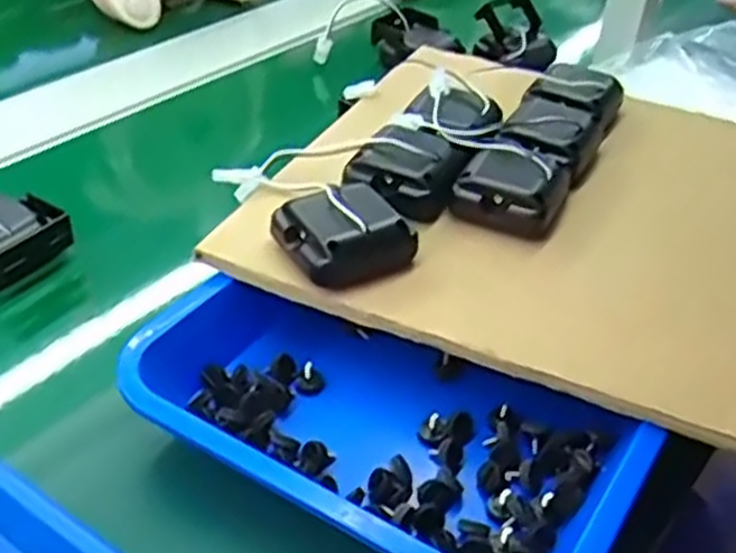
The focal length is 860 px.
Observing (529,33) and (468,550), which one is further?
(529,33)

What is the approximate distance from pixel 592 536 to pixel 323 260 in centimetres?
20.5

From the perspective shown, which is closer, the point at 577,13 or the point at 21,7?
the point at 21,7

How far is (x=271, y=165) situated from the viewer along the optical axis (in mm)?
582

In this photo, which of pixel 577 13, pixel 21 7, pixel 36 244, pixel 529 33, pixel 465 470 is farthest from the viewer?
pixel 577 13

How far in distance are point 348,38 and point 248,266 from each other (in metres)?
0.433

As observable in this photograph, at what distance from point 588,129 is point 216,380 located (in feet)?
1.036

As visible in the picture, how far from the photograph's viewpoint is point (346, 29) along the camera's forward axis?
2.816ft

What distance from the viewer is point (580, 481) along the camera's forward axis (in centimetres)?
43.8

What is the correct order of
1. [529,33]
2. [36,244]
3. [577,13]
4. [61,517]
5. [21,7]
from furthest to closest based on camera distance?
[577,13] > [21,7] > [529,33] > [36,244] > [61,517]

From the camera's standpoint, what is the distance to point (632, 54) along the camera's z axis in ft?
2.904

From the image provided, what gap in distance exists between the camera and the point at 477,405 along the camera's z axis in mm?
508

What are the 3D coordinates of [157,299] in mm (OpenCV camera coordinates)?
(-139, 15, 574)

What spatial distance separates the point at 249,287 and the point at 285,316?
0.028 meters

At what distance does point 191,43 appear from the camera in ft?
2.864

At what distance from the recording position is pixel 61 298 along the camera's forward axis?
0.606 metres

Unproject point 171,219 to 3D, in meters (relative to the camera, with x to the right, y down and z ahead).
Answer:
(-0.203, -0.059, 0.902)

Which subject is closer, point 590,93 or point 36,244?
point 36,244

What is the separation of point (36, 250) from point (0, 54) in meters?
0.591

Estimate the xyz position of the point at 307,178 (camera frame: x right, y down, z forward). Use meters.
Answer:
(-0.040, -0.065, 0.573)

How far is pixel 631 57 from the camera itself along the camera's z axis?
0.892 metres

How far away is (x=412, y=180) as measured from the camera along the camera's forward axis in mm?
547

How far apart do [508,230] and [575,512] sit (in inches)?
7.41
